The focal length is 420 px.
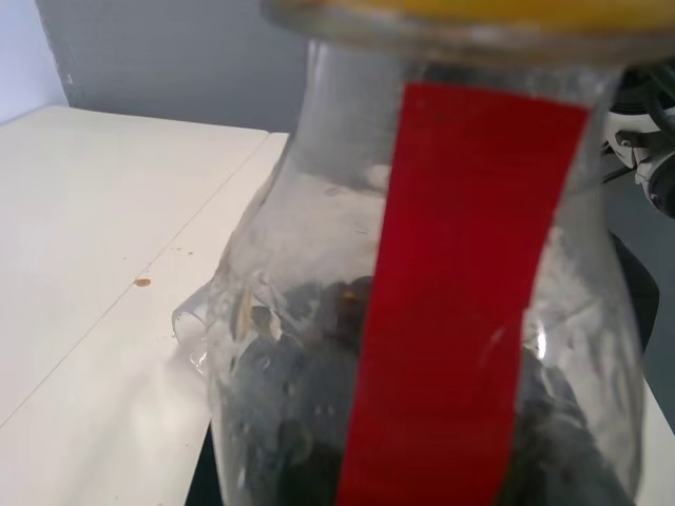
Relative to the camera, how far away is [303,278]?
9.2cm

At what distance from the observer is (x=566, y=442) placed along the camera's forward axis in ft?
0.197

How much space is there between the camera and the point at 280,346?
68 millimetres

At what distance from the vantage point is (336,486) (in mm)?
59

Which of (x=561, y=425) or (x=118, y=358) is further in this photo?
(x=118, y=358)

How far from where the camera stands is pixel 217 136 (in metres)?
0.616

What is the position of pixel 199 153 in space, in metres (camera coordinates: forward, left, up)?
(0.563, 0.185, 0.136)

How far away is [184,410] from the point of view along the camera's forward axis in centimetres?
24.7

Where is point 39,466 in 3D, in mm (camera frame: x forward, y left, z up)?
(217, 156, -112)

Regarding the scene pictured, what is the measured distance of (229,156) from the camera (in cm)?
55.6

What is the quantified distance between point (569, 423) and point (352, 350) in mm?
34

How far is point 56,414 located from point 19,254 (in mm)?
200

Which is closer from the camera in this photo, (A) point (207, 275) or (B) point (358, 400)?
(B) point (358, 400)

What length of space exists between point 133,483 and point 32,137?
58.4cm

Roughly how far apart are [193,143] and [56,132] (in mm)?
216

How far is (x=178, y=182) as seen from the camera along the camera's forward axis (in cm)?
49.1

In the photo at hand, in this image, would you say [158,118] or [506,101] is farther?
[158,118]

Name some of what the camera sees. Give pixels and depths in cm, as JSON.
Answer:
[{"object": "plain red strip label", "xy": [459, 284], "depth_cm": 5.7}]
